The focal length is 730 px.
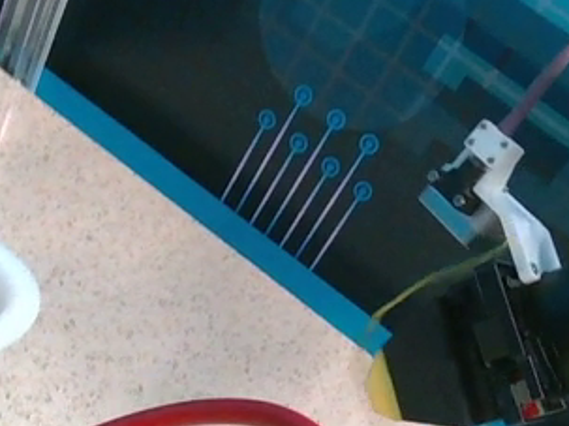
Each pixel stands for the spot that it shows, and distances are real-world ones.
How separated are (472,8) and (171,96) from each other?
0.961 feet

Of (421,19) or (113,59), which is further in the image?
(113,59)

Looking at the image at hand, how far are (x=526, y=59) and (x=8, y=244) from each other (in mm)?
407

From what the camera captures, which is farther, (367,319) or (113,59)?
(113,59)

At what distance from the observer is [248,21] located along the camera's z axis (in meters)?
0.66

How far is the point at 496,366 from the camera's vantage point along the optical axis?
0.30m

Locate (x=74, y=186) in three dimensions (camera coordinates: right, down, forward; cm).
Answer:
(-16.9, -2.0, 61.1)

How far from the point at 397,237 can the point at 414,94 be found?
0.13 m

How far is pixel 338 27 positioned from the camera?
24.66 inches

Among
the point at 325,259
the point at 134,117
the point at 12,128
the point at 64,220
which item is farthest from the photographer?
the point at 134,117

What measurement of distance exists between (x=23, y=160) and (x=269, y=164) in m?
0.21

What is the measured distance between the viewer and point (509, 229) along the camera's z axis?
0.34 metres

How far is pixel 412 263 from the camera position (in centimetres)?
65.1

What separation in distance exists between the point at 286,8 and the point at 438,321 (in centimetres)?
39.7

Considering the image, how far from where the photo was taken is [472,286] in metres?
0.31

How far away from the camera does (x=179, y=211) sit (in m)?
0.66

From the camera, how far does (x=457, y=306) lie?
321 millimetres

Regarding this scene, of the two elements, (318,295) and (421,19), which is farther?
(318,295)

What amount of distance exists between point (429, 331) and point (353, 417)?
0.792 feet

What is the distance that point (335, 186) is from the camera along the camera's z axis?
66.4 cm

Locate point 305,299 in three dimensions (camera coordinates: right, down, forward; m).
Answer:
(0.019, 0.078, 0.657)

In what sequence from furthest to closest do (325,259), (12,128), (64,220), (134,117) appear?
1. (134,117)
2. (325,259)
3. (12,128)
4. (64,220)

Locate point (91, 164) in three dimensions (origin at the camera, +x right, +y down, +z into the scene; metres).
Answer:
(-0.165, -0.041, 0.649)
